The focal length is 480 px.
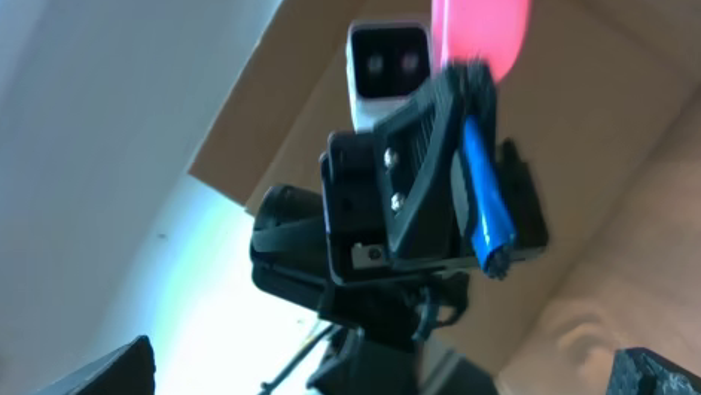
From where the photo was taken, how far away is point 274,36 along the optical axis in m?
0.927

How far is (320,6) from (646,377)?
36.05 inches

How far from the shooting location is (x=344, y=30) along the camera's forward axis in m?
0.905

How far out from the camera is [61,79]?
2.600m

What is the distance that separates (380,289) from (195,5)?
2.504m

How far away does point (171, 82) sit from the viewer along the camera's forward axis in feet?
8.364

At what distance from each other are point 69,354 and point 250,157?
8.748 ft

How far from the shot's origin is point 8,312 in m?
2.951

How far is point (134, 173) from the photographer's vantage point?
2684 mm

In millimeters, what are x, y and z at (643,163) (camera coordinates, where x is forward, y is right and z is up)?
(856, 549, 64)

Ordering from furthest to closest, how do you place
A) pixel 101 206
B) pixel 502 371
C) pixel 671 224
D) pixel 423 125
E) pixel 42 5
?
pixel 101 206 > pixel 42 5 > pixel 502 371 > pixel 671 224 > pixel 423 125

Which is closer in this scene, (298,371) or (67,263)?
(298,371)

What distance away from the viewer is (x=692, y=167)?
708mm

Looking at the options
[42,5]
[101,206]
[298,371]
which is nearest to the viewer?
[298,371]

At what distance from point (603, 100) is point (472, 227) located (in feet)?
2.780

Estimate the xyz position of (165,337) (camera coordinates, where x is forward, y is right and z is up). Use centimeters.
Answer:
(287.3, -105.4, -80.5)

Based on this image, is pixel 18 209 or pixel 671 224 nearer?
pixel 671 224

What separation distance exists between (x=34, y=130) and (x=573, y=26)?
2770 millimetres

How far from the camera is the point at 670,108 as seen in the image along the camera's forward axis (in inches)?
32.93

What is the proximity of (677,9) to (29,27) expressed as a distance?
279.9 cm

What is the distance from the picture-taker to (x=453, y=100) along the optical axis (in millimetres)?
148

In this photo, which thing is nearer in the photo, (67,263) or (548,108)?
(548,108)

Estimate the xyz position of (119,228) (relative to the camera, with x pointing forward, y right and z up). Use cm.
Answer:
(276.5, -126.3, -17.1)
